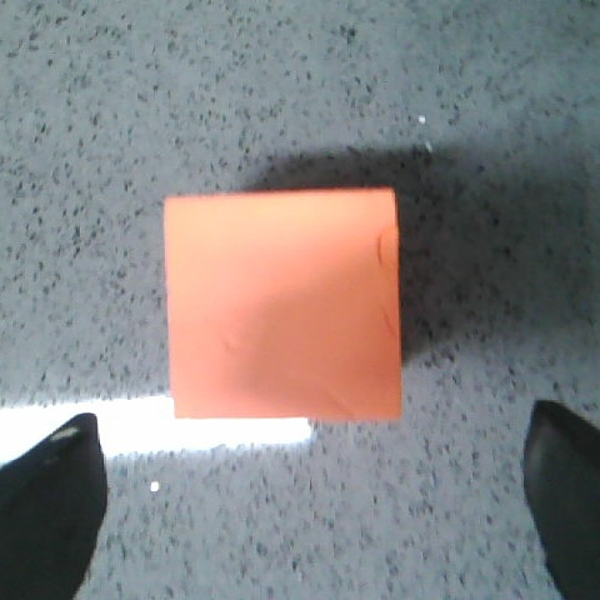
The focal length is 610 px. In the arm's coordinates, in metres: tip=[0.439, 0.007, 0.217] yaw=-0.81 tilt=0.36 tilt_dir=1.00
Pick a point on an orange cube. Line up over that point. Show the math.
Orange cube: at (285, 318)
Where the gripper would land: (342, 403)
Gap right in the image ≈ -0.014 m
Gap up in the image ≈ 0.023 m
Image right, in the arm's axes = (cos(yaw), sin(yaw)) = (cos(-0.81), sin(-0.81)) = (0.689, -0.724)
Image up, in the arm's axes = (-sin(yaw), cos(yaw)) = (0.724, 0.689)
Move = gap right * image right + gap up * image up = -0.014 * (0.689, -0.724) + 0.023 * (0.724, 0.689) = (0.007, 0.026) m
Target = tip + move = (0.439, 0.007) + (0.007, 0.026) = (0.446, 0.033) m
Distance to move = sqrt(0.007^2 + 0.026^2) = 0.027 m
Lined up to begin with (within 0.02 m)? 0.027 >= 0.02, so no
